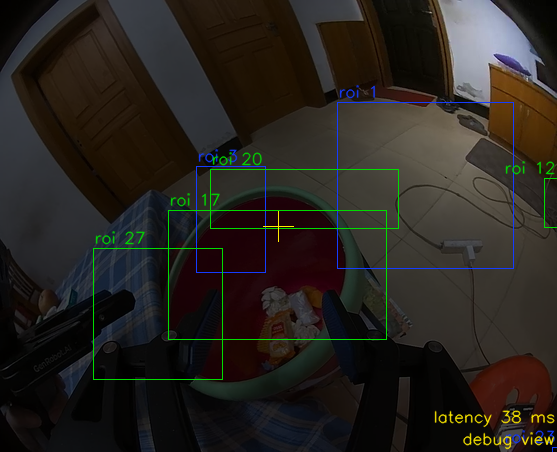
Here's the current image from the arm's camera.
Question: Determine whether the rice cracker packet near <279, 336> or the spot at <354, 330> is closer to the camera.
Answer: spot at <354, 330>

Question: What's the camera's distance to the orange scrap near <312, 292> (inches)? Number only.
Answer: 15.9

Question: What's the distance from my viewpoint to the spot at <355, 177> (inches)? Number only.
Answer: 40.3

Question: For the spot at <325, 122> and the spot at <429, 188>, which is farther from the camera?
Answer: spot at <325, 122>

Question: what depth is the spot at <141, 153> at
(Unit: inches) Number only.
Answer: 59.7

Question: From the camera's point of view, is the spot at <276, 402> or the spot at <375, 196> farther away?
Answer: spot at <375, 196>

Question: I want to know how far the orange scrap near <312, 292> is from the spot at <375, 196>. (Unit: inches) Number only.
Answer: 27.4

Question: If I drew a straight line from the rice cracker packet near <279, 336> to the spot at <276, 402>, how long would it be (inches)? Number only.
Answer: 5.2

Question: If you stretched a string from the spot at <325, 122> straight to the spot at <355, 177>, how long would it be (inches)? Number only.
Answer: 32.5

